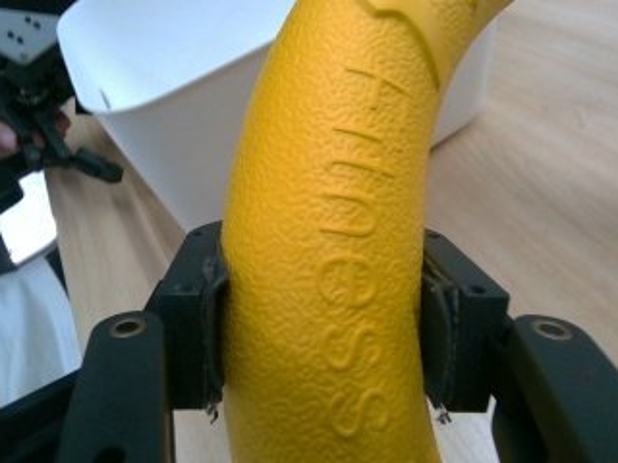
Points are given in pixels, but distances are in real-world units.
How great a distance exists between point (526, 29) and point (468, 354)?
407mm

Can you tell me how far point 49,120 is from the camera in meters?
0.340

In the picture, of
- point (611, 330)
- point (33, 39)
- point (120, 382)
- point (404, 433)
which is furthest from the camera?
point (33, 39)

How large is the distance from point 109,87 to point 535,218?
313mm

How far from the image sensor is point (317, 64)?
0.252 ft

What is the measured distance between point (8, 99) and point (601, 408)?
1.354 feet

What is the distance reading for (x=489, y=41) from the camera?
272mm

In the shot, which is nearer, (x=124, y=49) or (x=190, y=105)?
(x=190, y=105)

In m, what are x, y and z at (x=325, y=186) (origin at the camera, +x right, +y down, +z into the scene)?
(0.003, -0.008, 0.075)

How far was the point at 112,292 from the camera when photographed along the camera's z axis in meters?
0.314

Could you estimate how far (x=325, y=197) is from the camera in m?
0.074

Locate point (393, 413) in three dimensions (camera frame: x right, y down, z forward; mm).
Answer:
(15, 32, 75)

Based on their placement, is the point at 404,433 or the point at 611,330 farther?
the point at 611,330

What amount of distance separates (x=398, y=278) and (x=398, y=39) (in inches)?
1.72

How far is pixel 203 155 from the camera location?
0.216 metres

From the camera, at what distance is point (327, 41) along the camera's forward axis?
7.7 cm

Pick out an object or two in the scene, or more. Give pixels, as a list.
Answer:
- yellow ring (333, 240)

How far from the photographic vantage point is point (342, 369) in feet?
0.238
